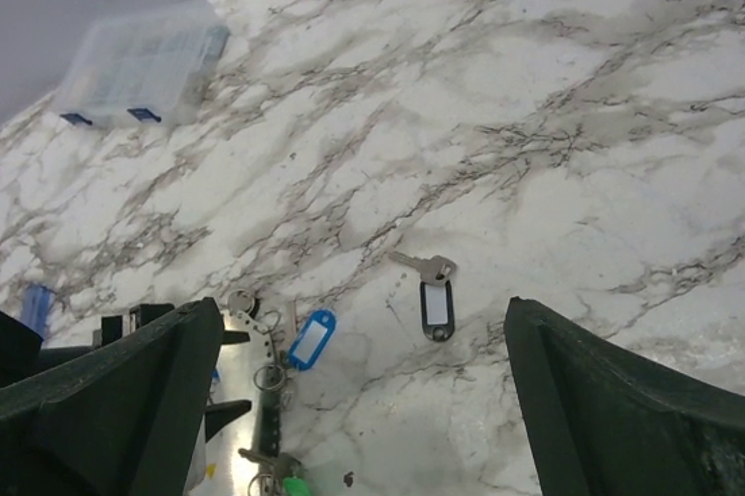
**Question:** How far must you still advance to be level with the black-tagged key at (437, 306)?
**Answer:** 12.3 cm

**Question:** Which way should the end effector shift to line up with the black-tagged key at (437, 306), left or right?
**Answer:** right

